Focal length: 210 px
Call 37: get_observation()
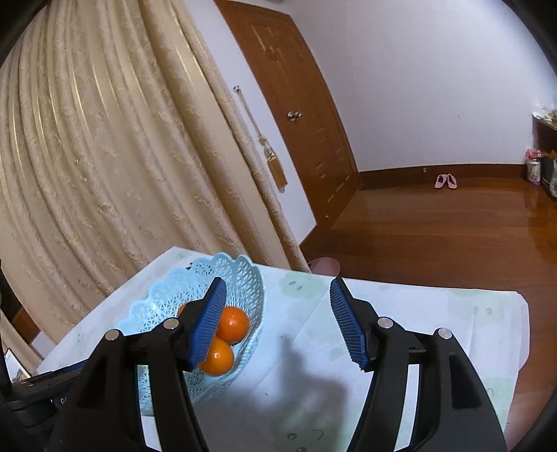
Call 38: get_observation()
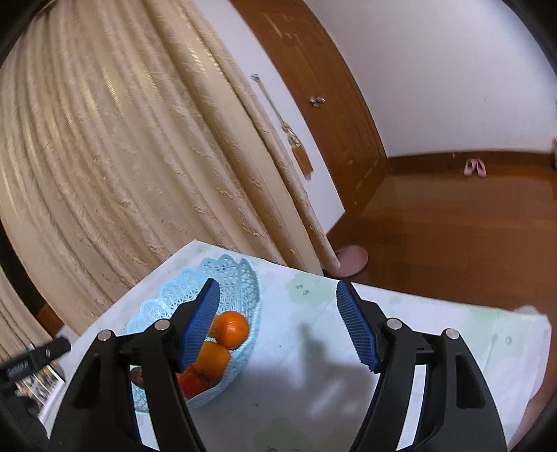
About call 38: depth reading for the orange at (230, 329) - 17.7cm.
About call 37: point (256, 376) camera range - 15.4cm.
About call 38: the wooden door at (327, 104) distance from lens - 140.0cm.
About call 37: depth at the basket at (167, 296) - 26.2cm.
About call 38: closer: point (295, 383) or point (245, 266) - Point (295, 383).
